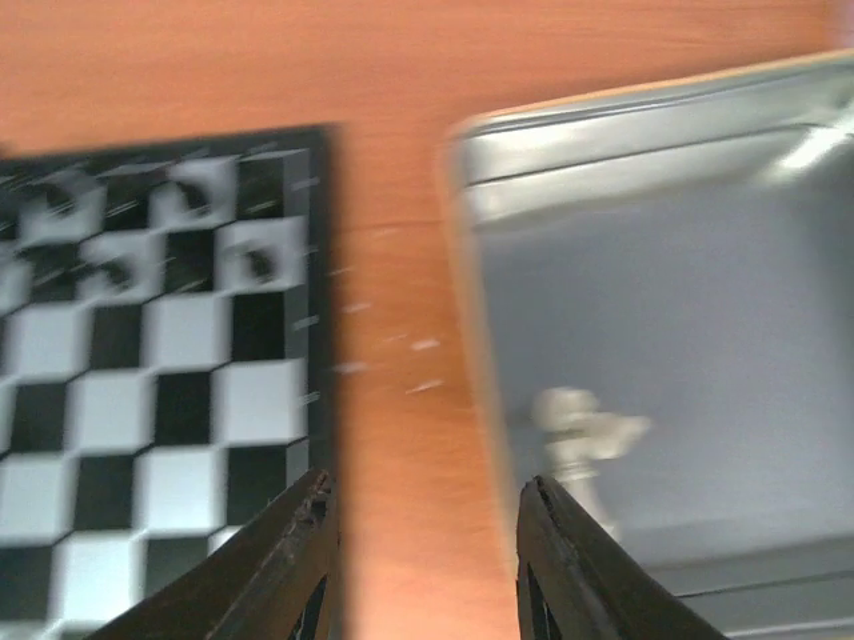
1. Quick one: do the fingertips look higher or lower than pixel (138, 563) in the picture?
higher
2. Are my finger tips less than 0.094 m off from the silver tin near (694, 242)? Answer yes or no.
no
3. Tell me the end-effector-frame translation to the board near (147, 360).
left: 0.121 m; down: 0.044 m; forward: 0.114 m
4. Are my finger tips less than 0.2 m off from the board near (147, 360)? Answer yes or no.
yes
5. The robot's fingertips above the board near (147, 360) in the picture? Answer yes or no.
no
